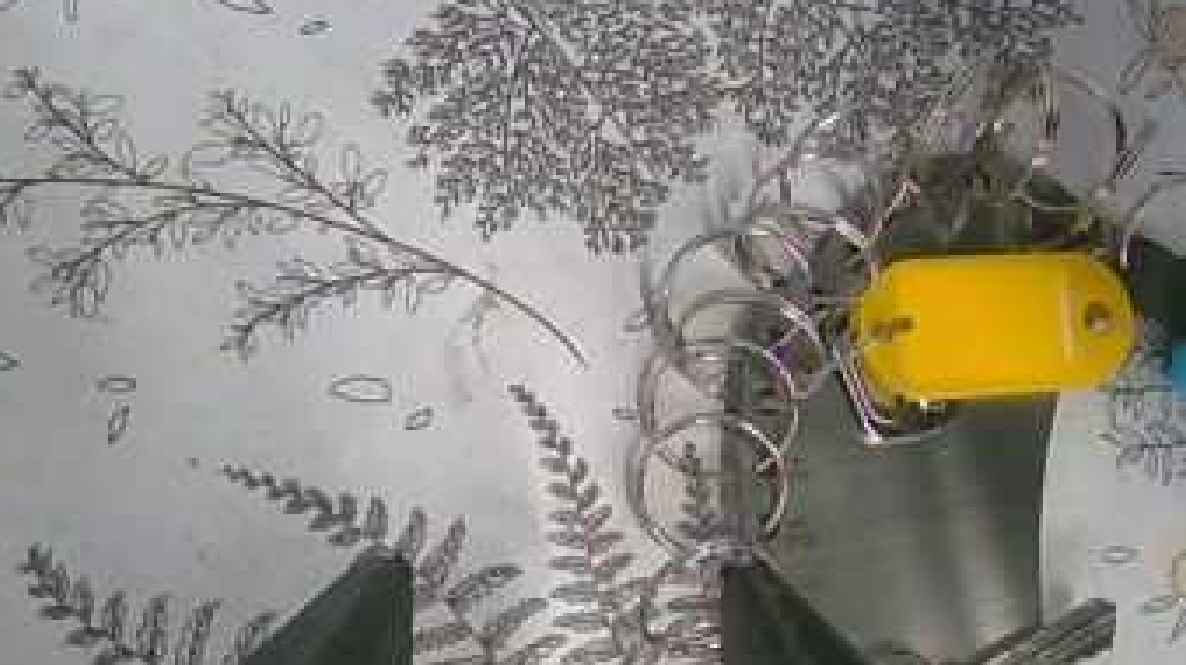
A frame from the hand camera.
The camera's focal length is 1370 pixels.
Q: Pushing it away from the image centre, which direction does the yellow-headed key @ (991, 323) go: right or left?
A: Right
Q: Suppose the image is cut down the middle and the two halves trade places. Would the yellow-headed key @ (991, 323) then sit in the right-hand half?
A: No
